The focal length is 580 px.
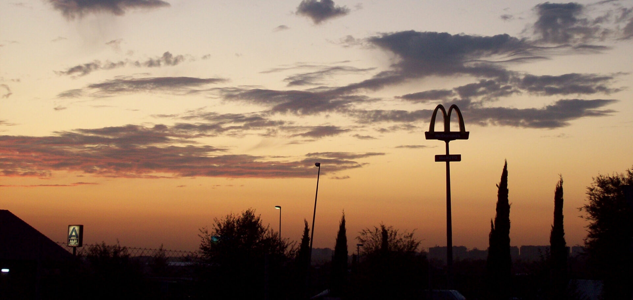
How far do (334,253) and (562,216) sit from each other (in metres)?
23.4

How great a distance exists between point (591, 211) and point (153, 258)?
3071cm

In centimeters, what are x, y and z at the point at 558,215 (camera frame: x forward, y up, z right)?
(4797, -542, 1999)

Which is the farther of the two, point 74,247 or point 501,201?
point 501,201

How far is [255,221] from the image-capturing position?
24.4 meters

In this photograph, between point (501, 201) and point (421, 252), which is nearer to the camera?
point (421, 252)

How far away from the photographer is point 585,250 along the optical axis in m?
40.8

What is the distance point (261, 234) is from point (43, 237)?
36.2 ft

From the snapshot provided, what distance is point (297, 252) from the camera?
25969mm

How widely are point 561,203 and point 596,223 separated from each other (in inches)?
374

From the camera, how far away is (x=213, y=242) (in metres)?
23.6

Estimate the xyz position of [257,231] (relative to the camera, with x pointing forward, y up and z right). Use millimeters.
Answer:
(24219, -3399, -2470)

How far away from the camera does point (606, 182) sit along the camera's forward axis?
130 ft

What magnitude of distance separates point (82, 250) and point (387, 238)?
13.1 meters

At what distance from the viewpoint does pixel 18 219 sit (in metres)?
28.8

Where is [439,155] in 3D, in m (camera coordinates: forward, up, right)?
(28.92, -0.28, 6.15)

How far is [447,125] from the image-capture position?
30188 mm

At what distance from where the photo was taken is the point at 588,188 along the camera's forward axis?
40406mm

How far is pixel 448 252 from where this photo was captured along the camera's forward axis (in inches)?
1094

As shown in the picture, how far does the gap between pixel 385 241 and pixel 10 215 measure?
1849 centimetres
